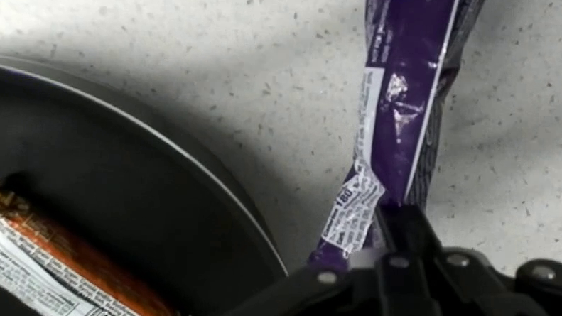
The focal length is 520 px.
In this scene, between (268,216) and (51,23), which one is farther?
(268,216)

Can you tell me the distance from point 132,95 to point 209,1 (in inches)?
2.22

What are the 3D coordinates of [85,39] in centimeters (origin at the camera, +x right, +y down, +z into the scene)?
(-8.6, -5.2, 23.5)

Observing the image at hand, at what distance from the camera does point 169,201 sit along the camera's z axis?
0.848 ft

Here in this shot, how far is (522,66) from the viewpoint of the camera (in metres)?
0.240

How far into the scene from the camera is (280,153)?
0.839ft

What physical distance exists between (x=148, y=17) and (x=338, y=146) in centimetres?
10.4

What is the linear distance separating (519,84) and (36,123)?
0.742 ft

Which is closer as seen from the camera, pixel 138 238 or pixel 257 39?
pixel 257 39

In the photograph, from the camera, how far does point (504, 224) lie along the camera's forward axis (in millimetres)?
271

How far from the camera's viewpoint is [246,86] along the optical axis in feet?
0.799

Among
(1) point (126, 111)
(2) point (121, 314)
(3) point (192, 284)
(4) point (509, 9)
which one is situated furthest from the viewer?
(3) point (192, 284)

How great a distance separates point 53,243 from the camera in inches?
9.60

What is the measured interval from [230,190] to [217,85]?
65 mm

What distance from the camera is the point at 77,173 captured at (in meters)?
0.255

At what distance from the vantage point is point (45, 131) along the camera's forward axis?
0.247 metres

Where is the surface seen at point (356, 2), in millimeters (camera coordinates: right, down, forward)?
(33, -68, 229)

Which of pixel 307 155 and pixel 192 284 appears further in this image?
pixel 192 284

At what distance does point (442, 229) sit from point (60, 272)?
19.2 cm

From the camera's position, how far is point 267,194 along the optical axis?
0.867 feet

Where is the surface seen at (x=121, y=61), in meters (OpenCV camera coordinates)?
(-0.071, -0.043, 0.239)

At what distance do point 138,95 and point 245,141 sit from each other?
5.3 centimetres

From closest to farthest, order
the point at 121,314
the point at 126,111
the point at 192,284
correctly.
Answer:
1. the point at 126,111
2. the point at 121,314
3. the point at 192,284
